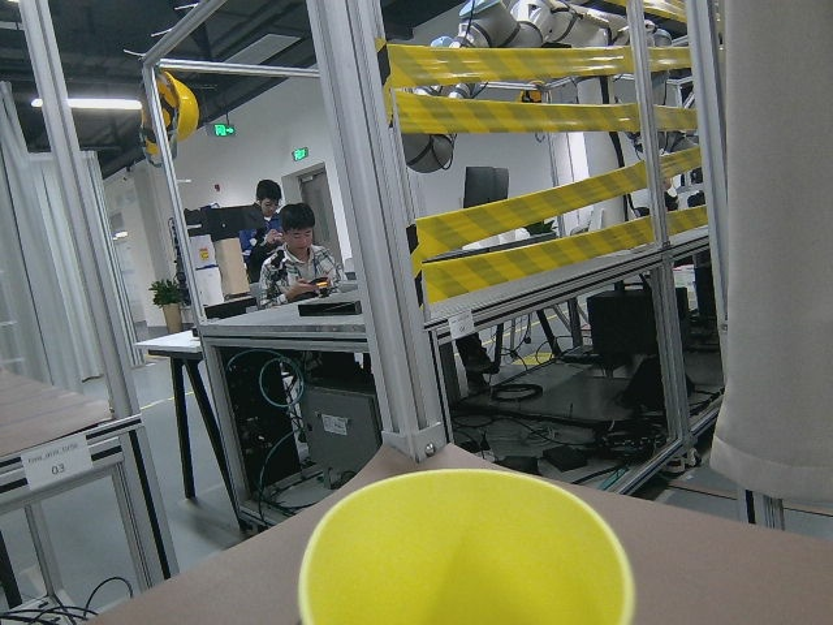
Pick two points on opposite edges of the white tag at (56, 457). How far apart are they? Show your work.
True size ~ 5.1 cm
Endpoints: (51, 443), (63, 478)
Size in the image = sqrt((63 - 51)**2 + (478 - 443)**2) = 37 px
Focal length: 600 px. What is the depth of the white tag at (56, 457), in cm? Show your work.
Depth = focal length * true size / size in the image = 600 * 5.1 / 37 = 82.7 cm
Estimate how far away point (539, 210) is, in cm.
168.6
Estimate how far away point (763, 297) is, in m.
0.793
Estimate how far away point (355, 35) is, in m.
0.407
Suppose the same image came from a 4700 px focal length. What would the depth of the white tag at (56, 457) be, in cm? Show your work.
Depth = focal length * true size / size in the image = 4700 * 5.1 / 37 = 647.8 cm
